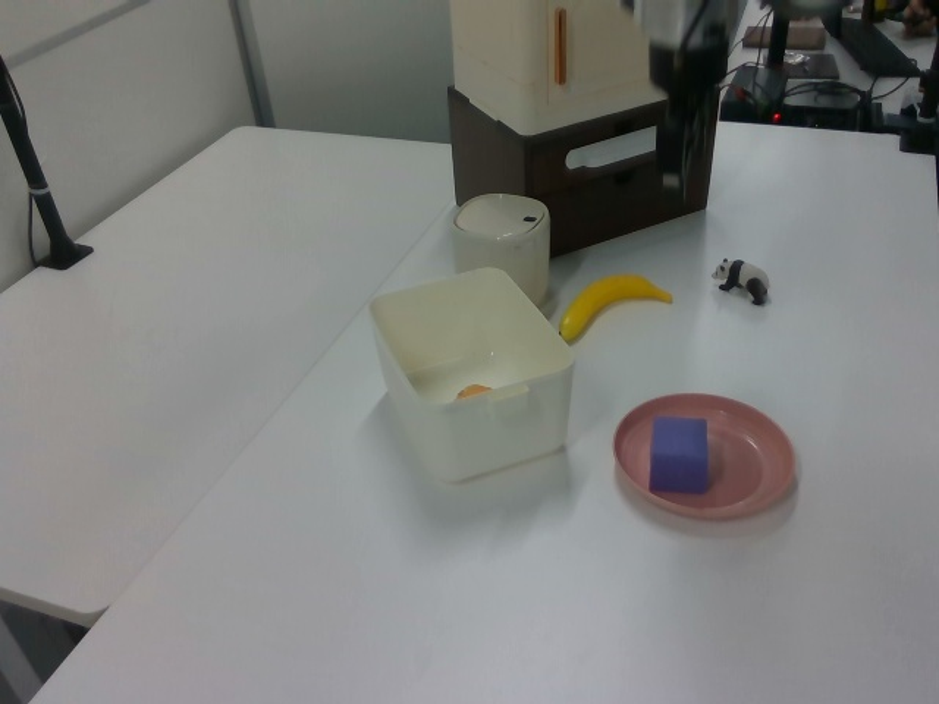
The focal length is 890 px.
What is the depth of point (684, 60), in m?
0.838
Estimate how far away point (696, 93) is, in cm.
85.8
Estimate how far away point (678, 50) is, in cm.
84.9
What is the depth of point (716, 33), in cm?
80.1
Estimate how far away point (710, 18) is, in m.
0.800
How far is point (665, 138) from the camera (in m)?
0.865
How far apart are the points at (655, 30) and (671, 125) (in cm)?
8.9
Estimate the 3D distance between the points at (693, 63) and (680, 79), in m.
0.020
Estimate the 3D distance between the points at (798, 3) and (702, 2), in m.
0.109
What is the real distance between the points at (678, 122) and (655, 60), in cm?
6.4
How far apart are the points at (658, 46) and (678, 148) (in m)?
0.098
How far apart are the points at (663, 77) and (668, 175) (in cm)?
9.4
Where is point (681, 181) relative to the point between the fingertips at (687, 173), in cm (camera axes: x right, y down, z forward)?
-1.9, 1.8, -5.1
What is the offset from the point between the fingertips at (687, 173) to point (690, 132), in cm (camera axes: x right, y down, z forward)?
-1.3, -2.8, -6.7
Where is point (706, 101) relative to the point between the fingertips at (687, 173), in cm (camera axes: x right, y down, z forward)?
0.4, -6.1, -6.1
